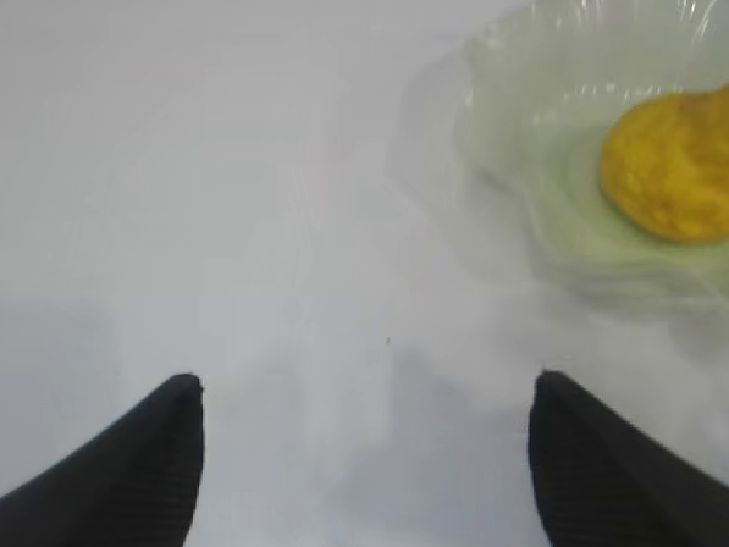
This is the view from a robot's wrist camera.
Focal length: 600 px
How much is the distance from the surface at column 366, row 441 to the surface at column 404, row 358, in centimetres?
4.1 centimetres.
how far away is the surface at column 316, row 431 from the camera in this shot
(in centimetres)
25.2 centimetres.
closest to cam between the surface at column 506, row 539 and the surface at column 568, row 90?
The surface at column 506, row 539.
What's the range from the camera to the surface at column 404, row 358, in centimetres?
27.0 centimetres.
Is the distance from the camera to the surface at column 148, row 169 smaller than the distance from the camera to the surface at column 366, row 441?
No.
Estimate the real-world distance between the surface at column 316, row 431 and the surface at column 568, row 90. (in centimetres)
23.0 centimetres.
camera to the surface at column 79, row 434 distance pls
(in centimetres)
25.1 centimetres.
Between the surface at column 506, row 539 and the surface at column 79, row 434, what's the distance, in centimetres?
17.5 centimetres.
